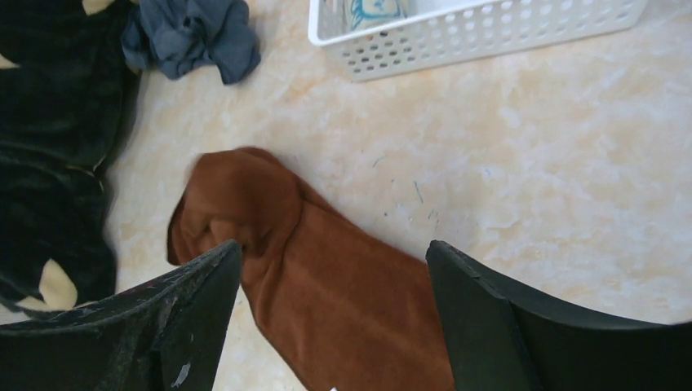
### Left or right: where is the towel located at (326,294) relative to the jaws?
left

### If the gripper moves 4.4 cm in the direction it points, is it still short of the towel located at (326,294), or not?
yes

